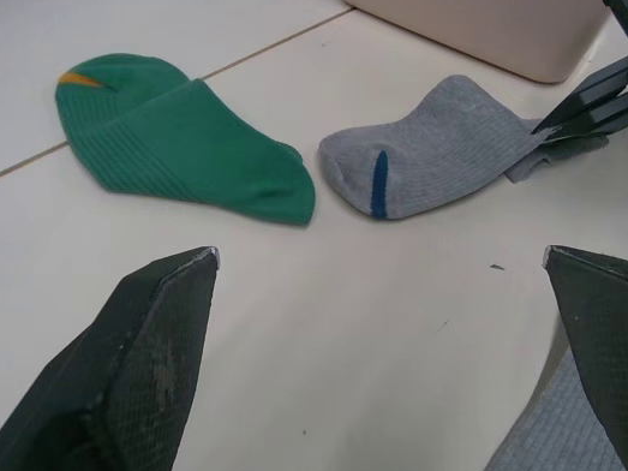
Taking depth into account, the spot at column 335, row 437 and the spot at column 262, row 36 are 30 centimeters apart.
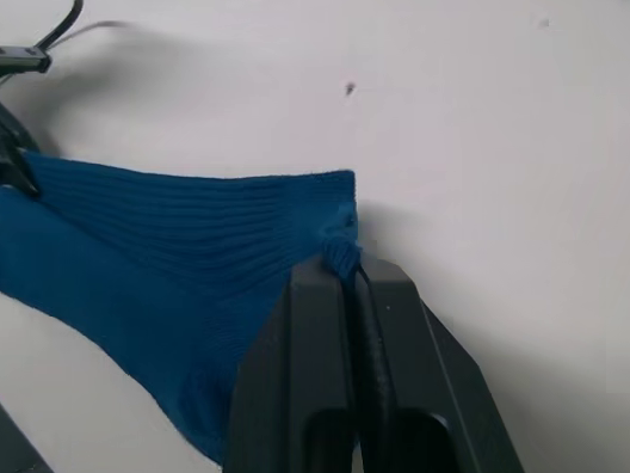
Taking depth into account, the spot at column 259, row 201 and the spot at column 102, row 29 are 22 centimeters apart.
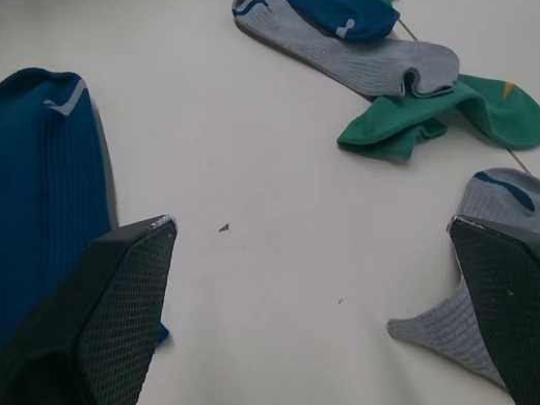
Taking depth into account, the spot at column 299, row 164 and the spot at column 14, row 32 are 22 centimeters apart.
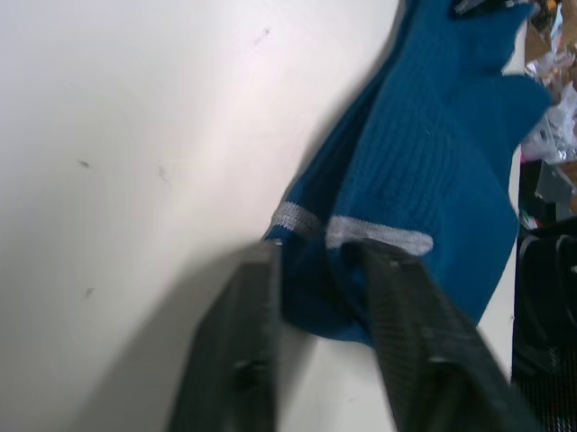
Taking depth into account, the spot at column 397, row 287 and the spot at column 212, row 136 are 6 centimeters apart.
